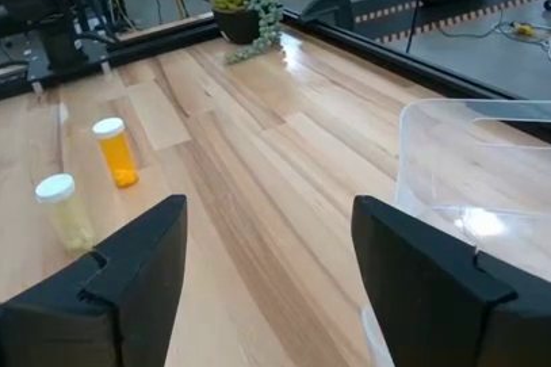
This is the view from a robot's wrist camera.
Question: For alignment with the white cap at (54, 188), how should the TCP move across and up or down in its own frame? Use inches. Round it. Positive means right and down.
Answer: [-5, 3]

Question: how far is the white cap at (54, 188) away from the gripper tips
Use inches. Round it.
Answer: 9

